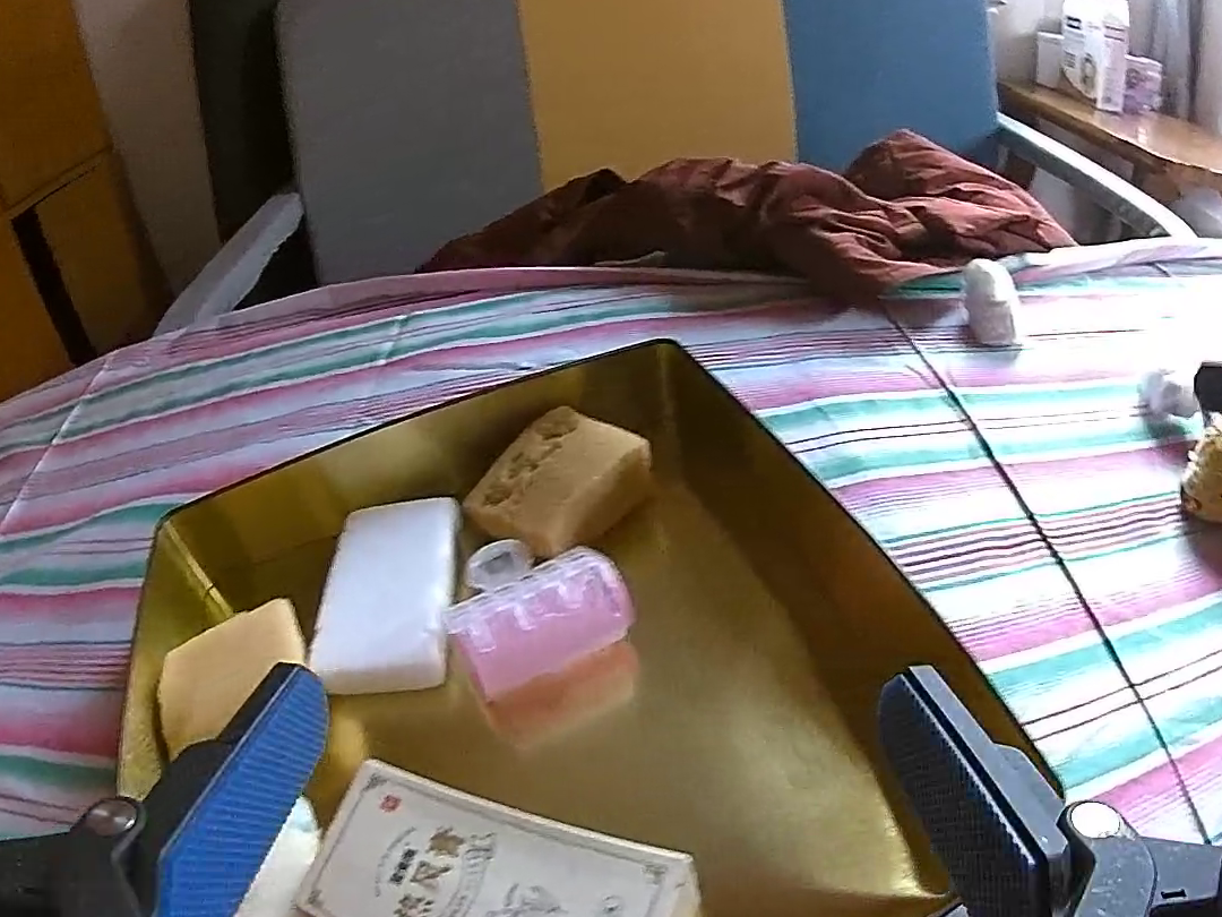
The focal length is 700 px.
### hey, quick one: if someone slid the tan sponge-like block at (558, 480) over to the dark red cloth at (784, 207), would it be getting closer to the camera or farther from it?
farther

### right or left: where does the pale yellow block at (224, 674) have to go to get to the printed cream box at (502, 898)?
right

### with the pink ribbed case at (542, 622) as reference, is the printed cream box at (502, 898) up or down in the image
down

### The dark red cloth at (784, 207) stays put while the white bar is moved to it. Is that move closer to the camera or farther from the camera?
farther

